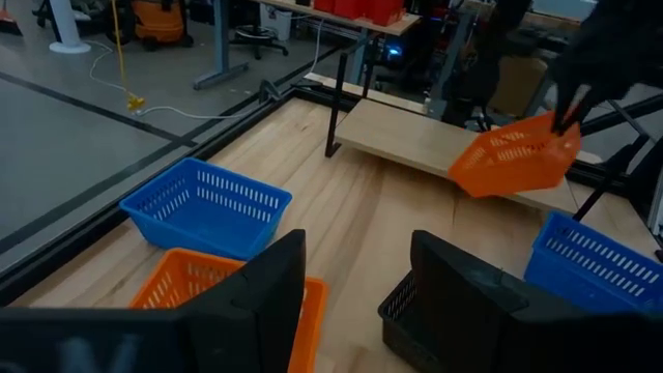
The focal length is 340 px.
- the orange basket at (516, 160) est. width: 9 cm
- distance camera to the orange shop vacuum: 319 cm
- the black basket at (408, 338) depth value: 29 cm
